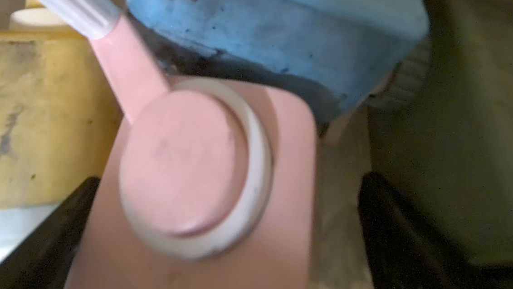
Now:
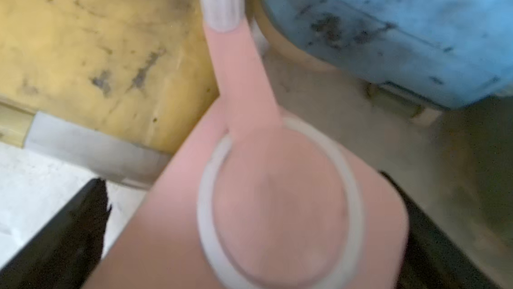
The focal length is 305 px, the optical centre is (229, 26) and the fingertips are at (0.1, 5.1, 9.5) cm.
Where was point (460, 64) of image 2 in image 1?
[304, 83]
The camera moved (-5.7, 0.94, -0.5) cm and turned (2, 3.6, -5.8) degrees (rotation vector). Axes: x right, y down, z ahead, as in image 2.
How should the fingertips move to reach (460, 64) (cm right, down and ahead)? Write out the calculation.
In image 1: (304, 83)
Lens distortion: small
Corrected for the turn = (304, 83) rotated by (-2, -3.6, 5.8) degrees = (278, 100)
Parallax in x = 278 - 460 = -182 px
Pixels from centre = 278 - 229 = 49 px
Depth = (focal length · move right - pixels from centre · move ahead) / parallax = (305 · (-5.7) - 49 · (-0.5)) / (-182) = (-1738.5 - (-24.5)) / (-182) = -1714 / (-182) = 9.4 cm
Right of the camera = (x - centre x) · depth / focal length = (460 - 229) · 9.4 / 305 = 7.1 cm
Down from the camera = (y - centre y) · depth / focal length = (64 - 26) · 9.4 / 305 = 1.2 cm
From the fingertips = (right, down, depth) - fingertips = (7.1, 1.2, 9.4) - (0.1, 5.1, 9.5) = (7.0, -3.9, -0.1) cm
Would the fingertips close on that exact spot? no
